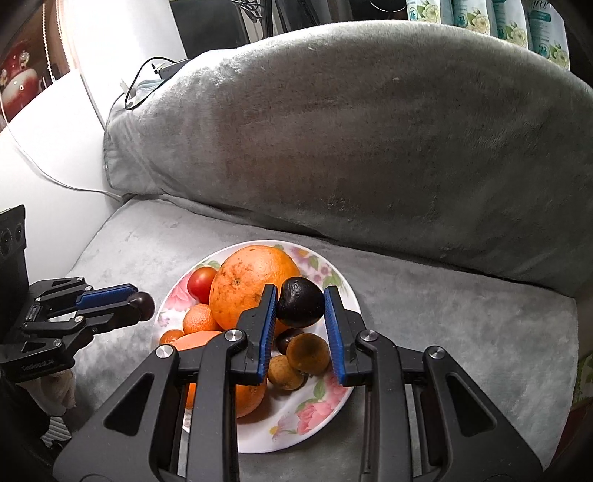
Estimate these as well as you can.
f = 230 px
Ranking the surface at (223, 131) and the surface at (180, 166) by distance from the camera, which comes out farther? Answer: the surface at (180, 166)
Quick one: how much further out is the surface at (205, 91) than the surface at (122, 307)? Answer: 4.2 cm
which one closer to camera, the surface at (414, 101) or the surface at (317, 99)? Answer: the surface at (414, 101)
